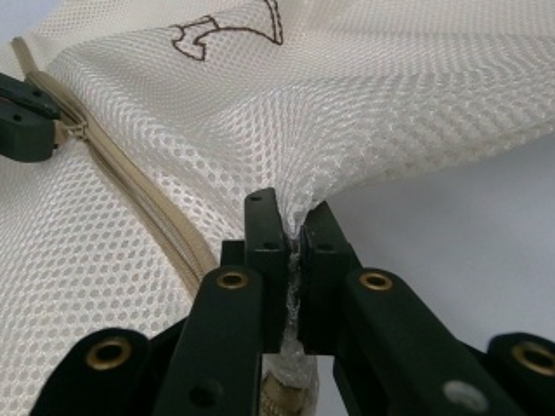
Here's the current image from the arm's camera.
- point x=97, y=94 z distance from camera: 6.6 inches
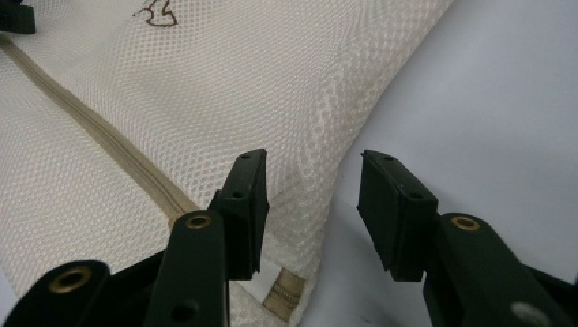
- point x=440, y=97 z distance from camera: 5.4 inches
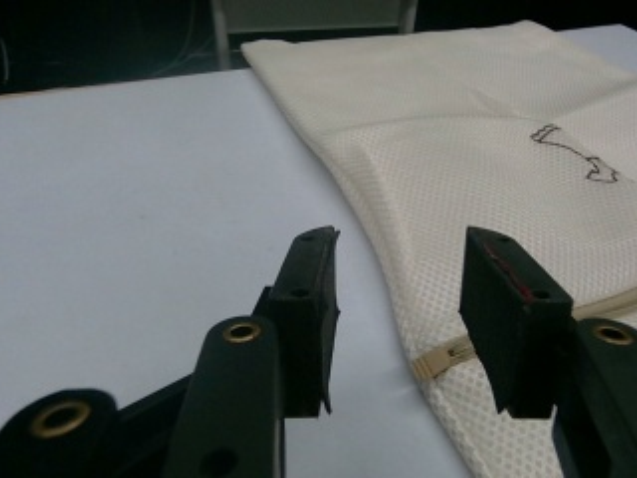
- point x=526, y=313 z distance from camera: 2.8 inches
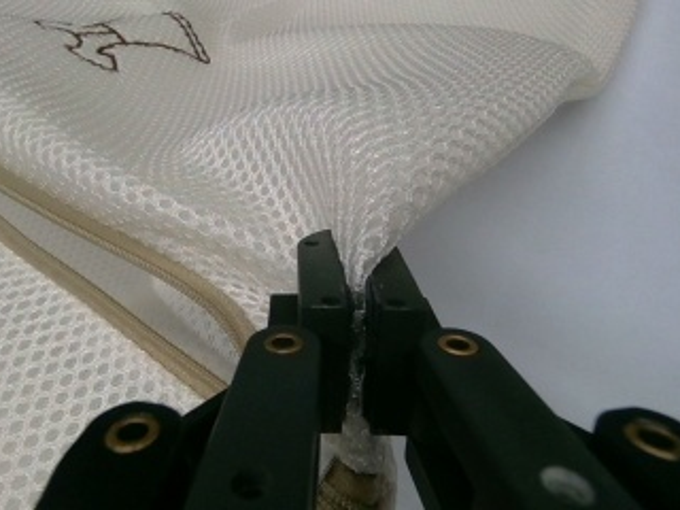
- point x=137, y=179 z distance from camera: 5.6 inches
